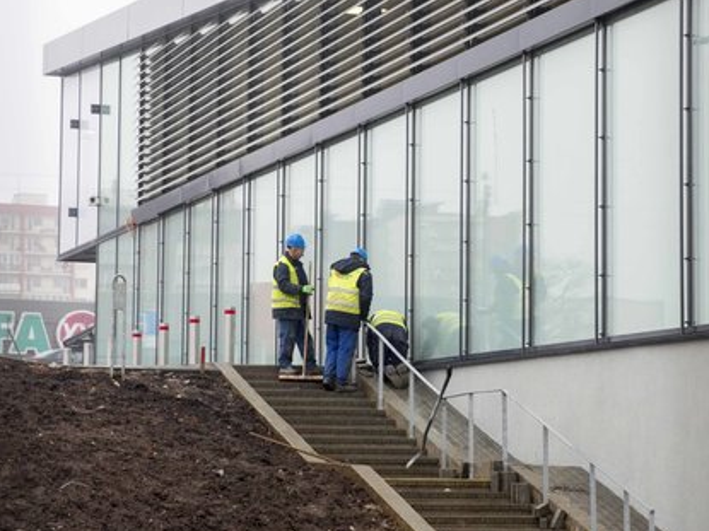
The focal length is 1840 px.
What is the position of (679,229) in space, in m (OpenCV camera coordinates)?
(3.68, -0.41, 20.76)

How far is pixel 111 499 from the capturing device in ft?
64.0

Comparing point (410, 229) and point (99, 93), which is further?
point (99, 93)

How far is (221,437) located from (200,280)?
14488mm

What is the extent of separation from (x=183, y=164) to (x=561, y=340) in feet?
54.3

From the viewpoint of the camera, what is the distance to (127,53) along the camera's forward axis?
42021 mm

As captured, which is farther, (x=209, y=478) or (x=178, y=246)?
(x=178, y=246)

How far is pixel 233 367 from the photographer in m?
26.2

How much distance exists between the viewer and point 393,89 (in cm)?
2853

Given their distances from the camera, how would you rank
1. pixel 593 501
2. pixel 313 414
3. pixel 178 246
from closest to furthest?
pixel 593 501, pixel 313 414, pixel 178 246

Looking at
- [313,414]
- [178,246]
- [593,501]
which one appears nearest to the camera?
[593,501]

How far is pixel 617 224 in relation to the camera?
871 inches

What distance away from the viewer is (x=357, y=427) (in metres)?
23.9

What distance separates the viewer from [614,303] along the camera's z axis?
72.3ft

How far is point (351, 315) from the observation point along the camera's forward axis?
25159mm

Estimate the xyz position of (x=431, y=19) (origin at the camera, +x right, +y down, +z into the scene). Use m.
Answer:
(1.16, -3.72, 27.76)

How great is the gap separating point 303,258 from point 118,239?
1148 cm

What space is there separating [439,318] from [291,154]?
22.1 feet

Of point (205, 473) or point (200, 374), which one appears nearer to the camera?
point (205, 473)

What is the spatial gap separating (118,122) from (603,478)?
76.1 feet

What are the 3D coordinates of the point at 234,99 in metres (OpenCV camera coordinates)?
(-2.31, -3.20, 35.54)

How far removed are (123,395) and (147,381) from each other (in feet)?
4.19

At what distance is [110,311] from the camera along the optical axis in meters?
42.4
